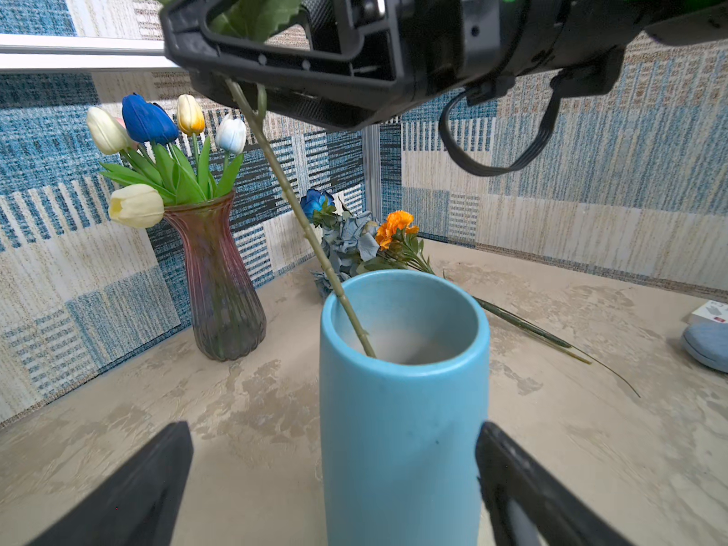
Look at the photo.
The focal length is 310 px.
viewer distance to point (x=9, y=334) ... 0.346m
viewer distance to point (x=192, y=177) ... 0.359m
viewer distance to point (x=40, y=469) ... 0.295m
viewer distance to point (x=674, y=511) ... 0.275m
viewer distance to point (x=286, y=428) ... 0.335m
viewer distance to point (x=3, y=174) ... 0.312m
